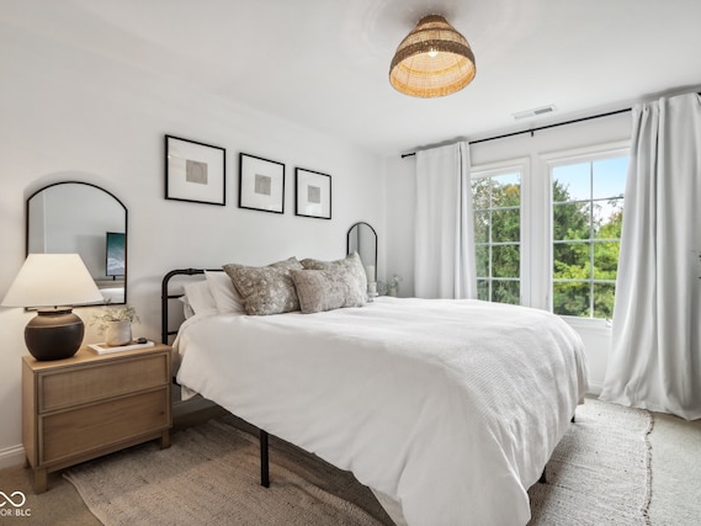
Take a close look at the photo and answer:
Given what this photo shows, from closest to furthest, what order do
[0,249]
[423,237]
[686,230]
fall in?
[0,249], [686,230], [423,237]

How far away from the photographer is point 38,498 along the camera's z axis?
1896mm

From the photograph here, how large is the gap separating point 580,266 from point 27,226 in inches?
166

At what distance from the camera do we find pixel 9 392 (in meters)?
2.25

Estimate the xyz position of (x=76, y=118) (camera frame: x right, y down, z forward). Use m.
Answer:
(-1.74, -0.92, 2.47)

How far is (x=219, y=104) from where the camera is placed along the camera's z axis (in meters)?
3.17

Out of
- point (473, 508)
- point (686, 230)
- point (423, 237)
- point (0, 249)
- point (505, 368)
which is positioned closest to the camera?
point (473, 508)

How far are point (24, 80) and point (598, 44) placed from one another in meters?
3.47

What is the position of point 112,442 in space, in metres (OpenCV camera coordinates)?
(-1.33, 1.01, 2.17)

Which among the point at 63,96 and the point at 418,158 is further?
the point at 418,158

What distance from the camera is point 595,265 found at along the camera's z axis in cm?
333

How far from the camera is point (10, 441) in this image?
224 cm

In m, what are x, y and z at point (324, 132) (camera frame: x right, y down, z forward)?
(-0.26, -1.38, 3.96)

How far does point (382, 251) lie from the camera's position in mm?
4758

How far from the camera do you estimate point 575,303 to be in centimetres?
343

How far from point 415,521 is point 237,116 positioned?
3.19 metres

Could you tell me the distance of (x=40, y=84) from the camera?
2.35 meters

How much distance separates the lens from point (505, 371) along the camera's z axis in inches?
59.1

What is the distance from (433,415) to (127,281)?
91.1 inches

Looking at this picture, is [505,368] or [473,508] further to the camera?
[505,368]

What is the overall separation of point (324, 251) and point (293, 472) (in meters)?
2.32

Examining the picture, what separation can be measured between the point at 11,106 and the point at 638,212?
438cm

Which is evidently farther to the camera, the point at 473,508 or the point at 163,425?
the point at 163,425
